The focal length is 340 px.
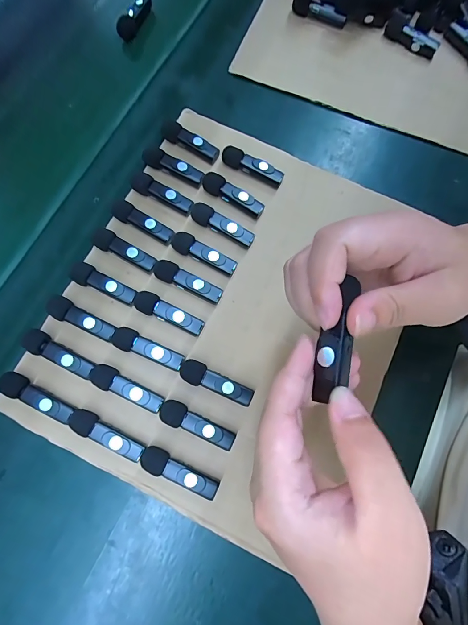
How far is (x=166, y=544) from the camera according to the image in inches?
10.74

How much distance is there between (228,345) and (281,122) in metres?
0.25

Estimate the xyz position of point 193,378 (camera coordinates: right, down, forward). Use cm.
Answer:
(-3.4, 5.6, 29.2)

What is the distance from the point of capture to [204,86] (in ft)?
1.26

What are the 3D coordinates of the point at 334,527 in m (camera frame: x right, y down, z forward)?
(0.040, 0.086, 0.137)

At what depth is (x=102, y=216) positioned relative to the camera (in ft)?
1.09

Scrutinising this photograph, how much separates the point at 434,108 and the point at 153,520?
0.52m

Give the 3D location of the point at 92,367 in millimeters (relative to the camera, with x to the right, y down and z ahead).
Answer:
(-121, 47, 292)

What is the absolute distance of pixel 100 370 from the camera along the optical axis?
291mm

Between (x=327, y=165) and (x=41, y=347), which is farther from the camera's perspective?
(x=327, y=165)

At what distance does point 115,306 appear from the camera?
0.31 metres

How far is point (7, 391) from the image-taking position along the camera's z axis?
0.28 meters

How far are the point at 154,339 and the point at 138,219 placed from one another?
4.50 inches

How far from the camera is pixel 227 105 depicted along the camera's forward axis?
0.38 metres

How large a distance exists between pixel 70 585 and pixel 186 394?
0.548 feet

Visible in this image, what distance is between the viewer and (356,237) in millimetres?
162

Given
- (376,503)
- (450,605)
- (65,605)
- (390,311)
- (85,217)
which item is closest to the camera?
(376,503)

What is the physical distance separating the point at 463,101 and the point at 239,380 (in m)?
0.40

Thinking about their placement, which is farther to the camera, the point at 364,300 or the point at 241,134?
the point at 241,134

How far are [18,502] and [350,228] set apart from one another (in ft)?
1.05

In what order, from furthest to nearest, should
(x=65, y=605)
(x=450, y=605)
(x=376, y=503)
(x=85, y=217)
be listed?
1. (x=85, y=217)
2. (x=65, y=605)
3. (x=450, y=605)
4. (x=376, y=503)

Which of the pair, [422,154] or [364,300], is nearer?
[364,300]

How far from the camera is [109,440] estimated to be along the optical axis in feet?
0.89
